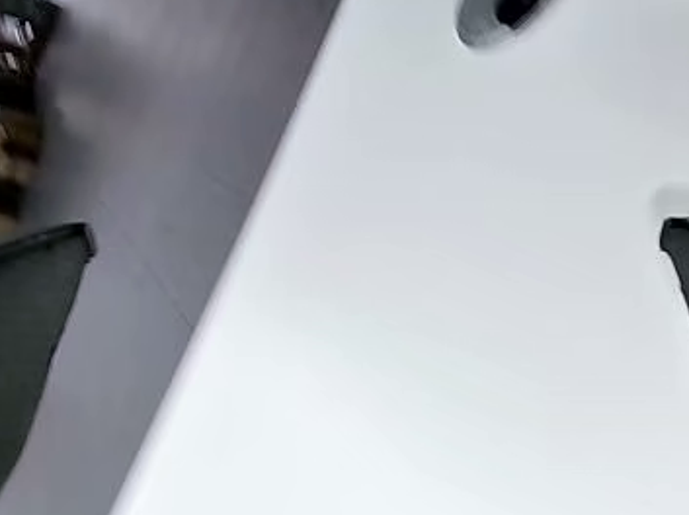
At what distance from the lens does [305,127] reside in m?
0.423

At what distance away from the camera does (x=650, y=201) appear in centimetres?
18.1

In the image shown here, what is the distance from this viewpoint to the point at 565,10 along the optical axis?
0.792ft

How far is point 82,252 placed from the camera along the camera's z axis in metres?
0.102

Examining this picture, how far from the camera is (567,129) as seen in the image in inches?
8.68

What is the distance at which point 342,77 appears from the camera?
1.303 feet

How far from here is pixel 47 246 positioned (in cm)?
9.1
